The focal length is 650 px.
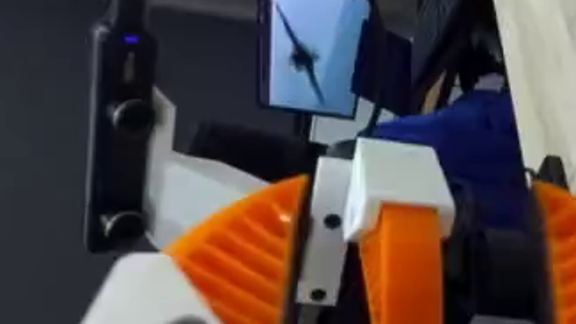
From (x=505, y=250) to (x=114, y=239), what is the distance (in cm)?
23.6

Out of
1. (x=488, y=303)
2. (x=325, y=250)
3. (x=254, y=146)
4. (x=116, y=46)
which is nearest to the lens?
(x=325, y=250)

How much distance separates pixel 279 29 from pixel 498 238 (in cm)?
170.8

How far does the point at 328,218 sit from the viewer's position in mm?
285

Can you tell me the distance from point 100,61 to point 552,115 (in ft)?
1.23

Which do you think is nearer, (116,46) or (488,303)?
(116,46)

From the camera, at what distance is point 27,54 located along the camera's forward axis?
7.821ft

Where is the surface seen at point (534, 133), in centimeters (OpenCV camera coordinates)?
(22.6, -2.6, 56.9)

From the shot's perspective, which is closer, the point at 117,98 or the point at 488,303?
the point at 117,98

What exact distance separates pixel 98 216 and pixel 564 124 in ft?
1.17

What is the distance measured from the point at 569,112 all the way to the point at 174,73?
2.27 m

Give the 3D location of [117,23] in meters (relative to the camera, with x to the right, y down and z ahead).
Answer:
(-0.080, -0.067, 0.331)

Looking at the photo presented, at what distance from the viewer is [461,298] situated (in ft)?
1.34

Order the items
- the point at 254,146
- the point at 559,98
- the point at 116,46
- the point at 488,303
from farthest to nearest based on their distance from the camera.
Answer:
1. the point at 559,98
2. the point at 488,303
3. the point at 254,146
4. the point at 116,46

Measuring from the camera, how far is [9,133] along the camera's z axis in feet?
7.36

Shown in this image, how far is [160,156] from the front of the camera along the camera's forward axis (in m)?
0.34

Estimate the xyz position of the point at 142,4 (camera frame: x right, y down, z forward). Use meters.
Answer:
(-0.069, -0.078, 0.335)

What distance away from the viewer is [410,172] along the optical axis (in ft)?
0.80

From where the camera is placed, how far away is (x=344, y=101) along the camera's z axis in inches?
89.69

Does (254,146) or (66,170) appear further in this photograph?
(66,170)

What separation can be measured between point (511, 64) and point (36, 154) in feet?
6.04

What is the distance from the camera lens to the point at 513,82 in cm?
66.5

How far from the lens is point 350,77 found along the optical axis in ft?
7.15
